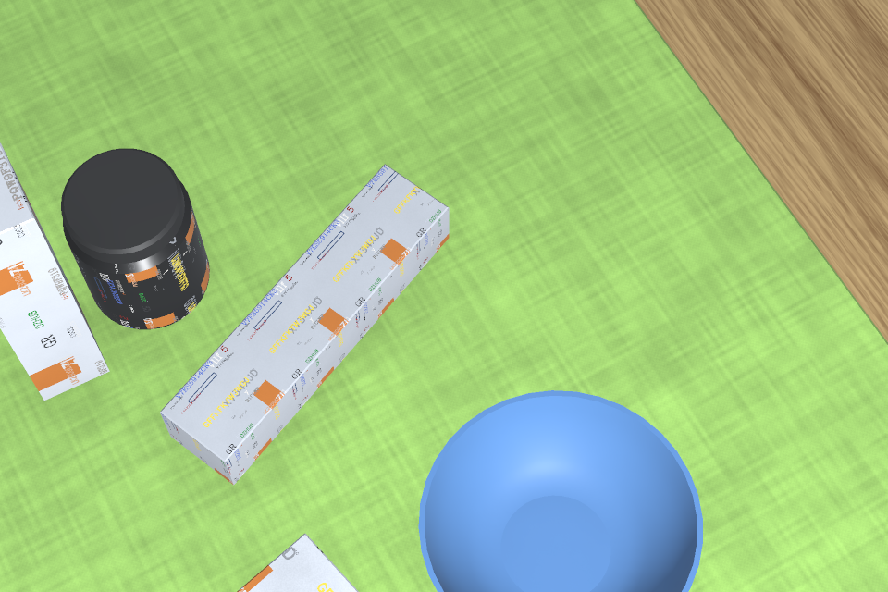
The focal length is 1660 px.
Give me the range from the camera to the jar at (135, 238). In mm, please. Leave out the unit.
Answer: 881
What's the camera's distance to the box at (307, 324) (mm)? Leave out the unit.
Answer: 925
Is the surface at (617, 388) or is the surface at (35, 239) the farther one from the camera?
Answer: surface at (617, 388)
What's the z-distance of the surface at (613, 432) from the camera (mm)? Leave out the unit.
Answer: 904
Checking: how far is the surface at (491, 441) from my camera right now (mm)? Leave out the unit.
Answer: 906
